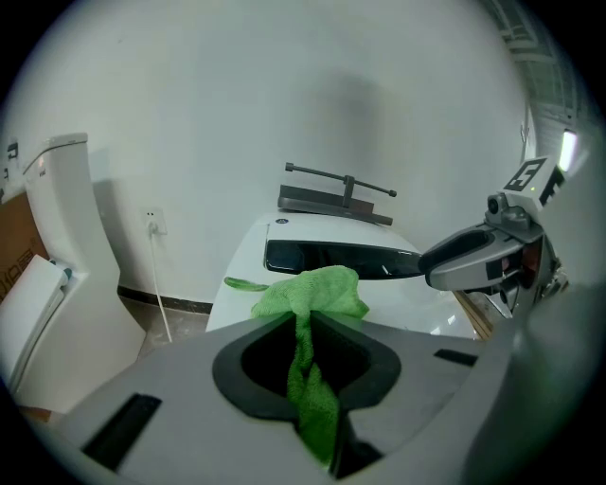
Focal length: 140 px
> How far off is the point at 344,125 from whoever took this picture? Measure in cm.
Looks like 28.9 centimeters.
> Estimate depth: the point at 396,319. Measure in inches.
Its depth is about 5.6 inches.
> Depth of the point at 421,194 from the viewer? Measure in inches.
Around 16.4 inches.
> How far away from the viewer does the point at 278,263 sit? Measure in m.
I'd estimate 0.170 meters.
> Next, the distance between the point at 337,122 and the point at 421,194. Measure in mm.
Roughly 389 millimeters in a straight line.
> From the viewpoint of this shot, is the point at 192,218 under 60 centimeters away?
yes
